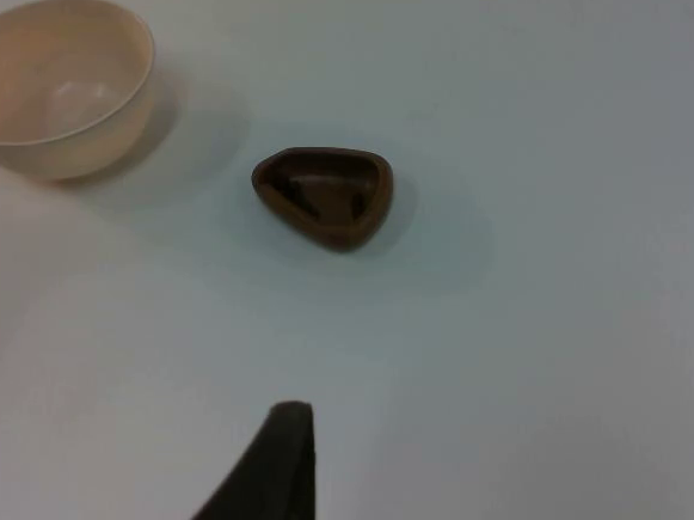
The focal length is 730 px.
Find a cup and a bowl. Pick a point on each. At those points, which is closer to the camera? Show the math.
Cup: pixel (325, 194), depth ≈ 49.0 cm
Bowl: pixel (57, 84), depth ≈ 55.0 cm
Comparison: 49.0 < 55.0
Closer: cup
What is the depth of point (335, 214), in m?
0.478
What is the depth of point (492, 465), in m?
0.382
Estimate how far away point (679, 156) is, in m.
0.501
